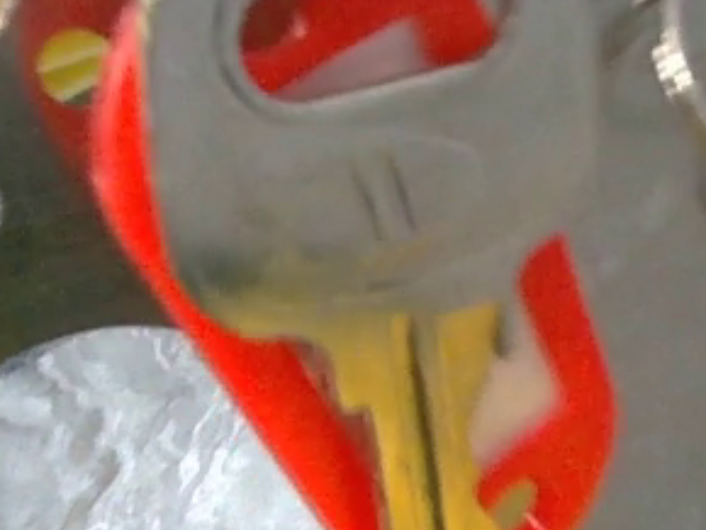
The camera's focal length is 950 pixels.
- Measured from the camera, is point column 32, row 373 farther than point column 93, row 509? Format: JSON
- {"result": true}
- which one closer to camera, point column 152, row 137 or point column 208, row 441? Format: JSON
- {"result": "point column 152, row 137"}
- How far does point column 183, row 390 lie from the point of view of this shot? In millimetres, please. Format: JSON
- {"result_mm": 601}
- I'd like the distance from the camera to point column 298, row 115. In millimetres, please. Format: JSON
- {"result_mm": 50}
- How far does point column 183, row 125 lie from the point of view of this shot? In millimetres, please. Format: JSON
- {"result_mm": 49}
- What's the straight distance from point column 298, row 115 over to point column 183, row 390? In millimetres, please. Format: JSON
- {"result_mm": 566}
